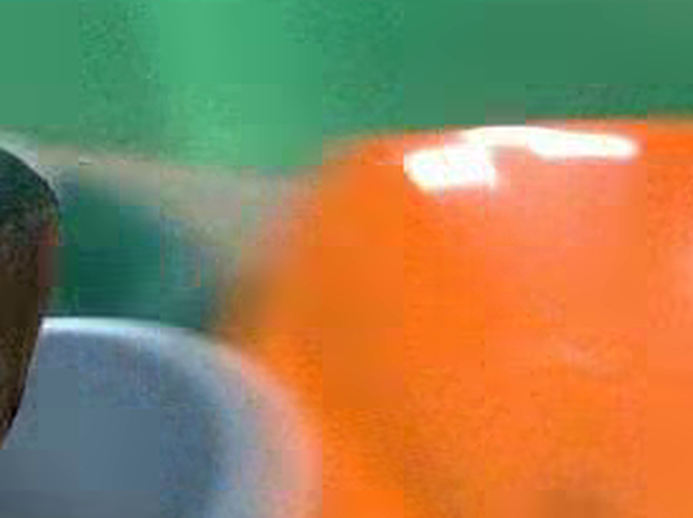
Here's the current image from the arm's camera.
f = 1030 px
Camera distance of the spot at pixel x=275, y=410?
7 inches
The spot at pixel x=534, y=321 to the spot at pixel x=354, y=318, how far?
2 inches
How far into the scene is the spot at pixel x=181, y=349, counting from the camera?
7 inches
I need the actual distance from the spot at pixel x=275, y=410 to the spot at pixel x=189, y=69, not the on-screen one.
10 inches
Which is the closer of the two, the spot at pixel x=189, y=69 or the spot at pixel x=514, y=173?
the spot at pixel x=514, y=173
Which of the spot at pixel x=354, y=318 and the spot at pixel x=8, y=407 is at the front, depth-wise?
the spot at pixel x=8, y=407
